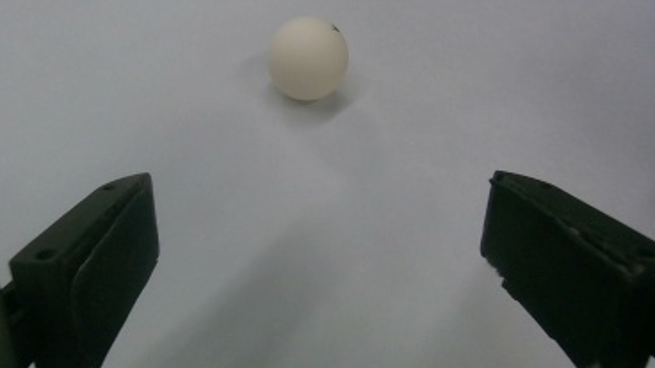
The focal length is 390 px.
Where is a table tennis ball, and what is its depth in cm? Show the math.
Location: (308, 54)
Edge pixels: (308, 18), (308, 100)
Apparent span = 100 − 18 = 82 px
True span ≈ 3.7 cm
Distance from the camera = focal length × true span ÷ apparent span = 390 × 3.7 ÷ 82 = 17.6 cm
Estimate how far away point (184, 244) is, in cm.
14.7
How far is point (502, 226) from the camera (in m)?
0.08
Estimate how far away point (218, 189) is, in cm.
16.3
